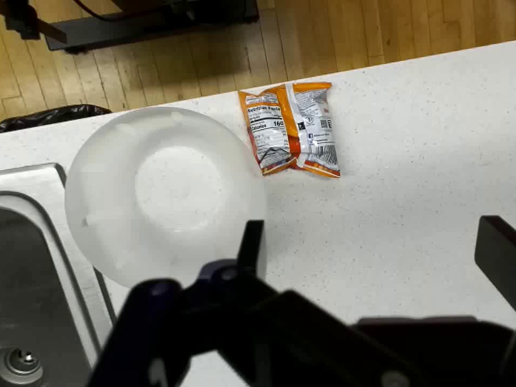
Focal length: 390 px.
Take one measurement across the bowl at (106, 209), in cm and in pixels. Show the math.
Actual span ≈ 19.9 cm
Edges: (77, 244), (246, 145)
Apparent span = √((246 - 77)² + (244 - 145)²) = 196 px
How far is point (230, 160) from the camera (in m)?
0.474
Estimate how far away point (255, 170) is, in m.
0.430
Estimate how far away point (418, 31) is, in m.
1.354
